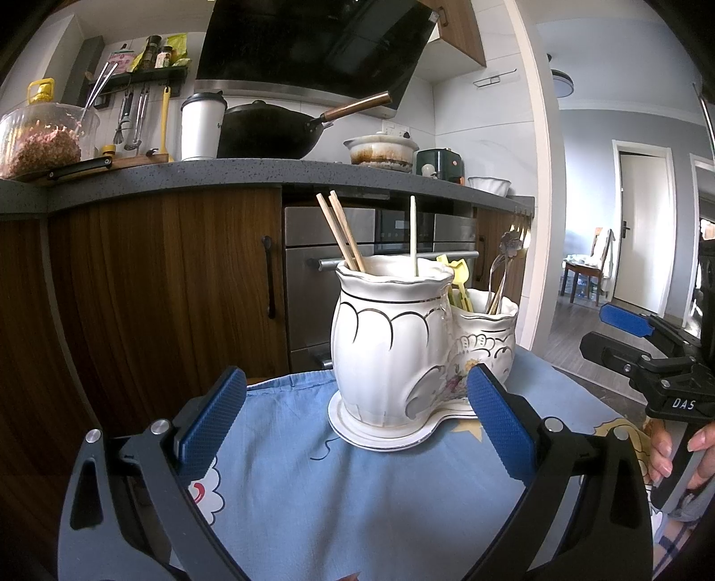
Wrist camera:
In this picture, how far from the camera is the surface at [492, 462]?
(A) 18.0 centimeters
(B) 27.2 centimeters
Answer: A
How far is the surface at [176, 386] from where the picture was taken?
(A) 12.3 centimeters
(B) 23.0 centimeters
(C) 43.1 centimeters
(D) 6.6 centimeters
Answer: C
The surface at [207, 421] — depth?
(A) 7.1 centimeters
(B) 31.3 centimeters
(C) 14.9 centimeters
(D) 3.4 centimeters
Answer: A
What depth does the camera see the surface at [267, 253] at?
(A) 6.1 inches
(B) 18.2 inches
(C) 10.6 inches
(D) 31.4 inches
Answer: B
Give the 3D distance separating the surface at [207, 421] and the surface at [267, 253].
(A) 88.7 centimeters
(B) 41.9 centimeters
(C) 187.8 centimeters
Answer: B
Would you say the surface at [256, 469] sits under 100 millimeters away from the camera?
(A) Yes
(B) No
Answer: B
